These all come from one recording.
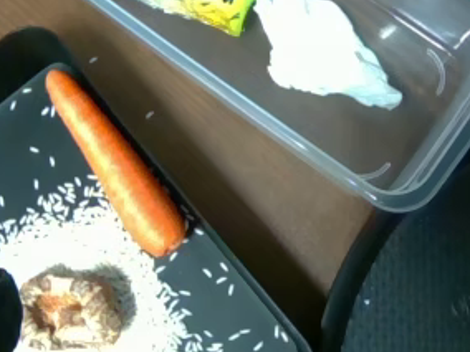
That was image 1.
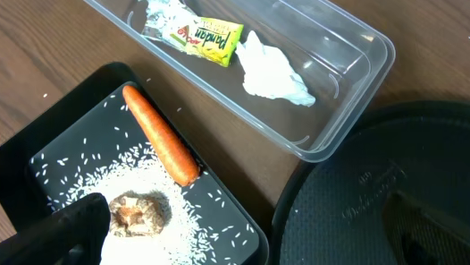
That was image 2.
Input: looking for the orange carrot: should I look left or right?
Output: left
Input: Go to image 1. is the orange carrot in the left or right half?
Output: left
